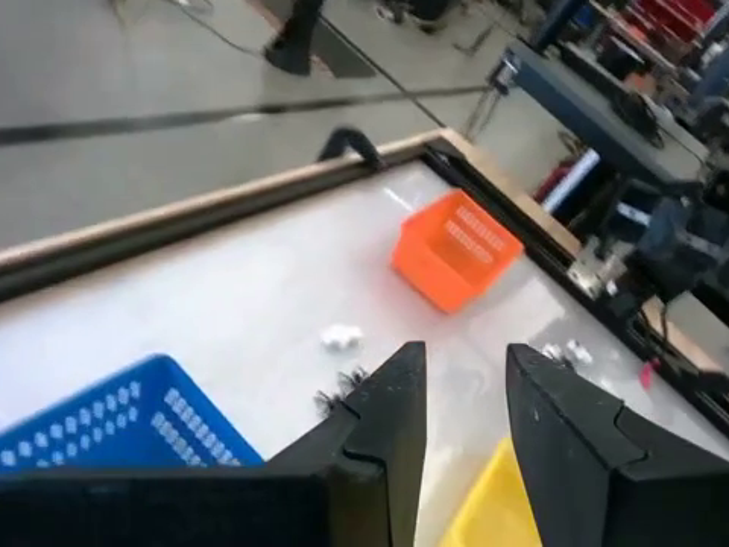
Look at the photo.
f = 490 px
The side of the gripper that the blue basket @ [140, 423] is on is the left.
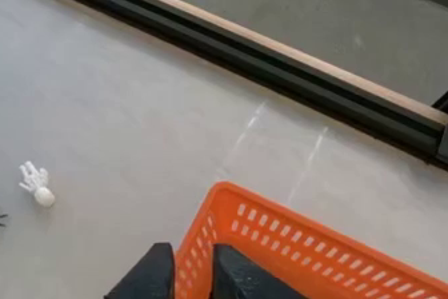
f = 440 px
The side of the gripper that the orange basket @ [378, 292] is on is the right.
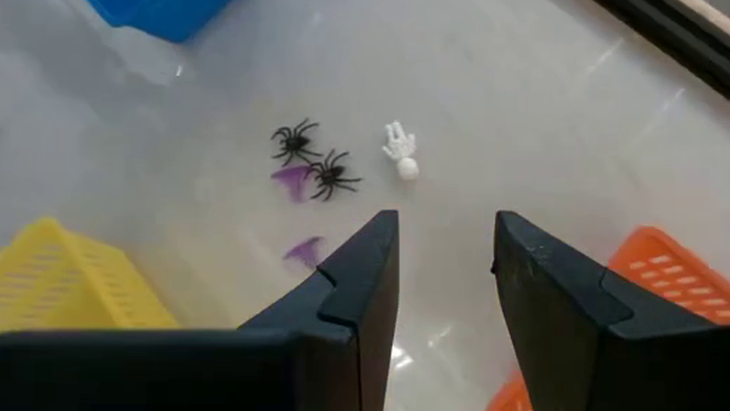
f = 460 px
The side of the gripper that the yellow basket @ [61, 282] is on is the left.
